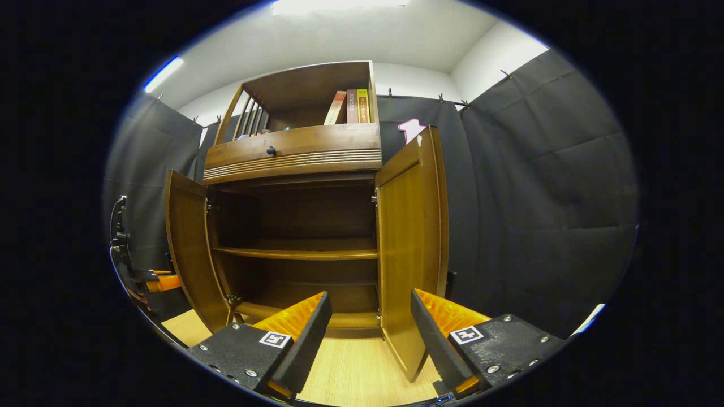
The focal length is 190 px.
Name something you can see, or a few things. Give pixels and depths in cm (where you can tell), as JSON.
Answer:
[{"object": "bare shelf", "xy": [294, 253], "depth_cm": 47.9}, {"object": "brown wooden shoe cabinet", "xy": [294, 155], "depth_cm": 43.8}, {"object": "drawer knob", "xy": [271, 150], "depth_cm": 41.4}, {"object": "light wood floor", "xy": [350, 373]}]

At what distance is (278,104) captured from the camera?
0.769m

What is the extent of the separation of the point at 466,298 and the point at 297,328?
1238 mm

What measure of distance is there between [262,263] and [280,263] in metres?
0.104

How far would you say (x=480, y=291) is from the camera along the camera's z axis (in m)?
0.851

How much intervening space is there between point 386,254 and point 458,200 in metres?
0.768

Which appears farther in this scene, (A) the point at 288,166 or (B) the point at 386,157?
(B) the point at 386,157

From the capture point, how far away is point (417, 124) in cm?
100.3

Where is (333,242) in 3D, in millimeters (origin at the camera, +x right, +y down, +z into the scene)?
(-114, 148, 652)

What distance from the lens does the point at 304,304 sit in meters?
0.115

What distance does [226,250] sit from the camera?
44.4 centimetres

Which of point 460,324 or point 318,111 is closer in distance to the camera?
point 460,324

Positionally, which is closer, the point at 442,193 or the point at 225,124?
the point at 442,193

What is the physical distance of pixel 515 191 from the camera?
2.249ft

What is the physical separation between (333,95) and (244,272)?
3.431 feet

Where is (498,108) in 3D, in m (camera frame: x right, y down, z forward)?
(0.807, -0.675, 0.702)

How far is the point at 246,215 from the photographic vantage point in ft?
2.291

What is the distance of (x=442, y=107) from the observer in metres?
1.038
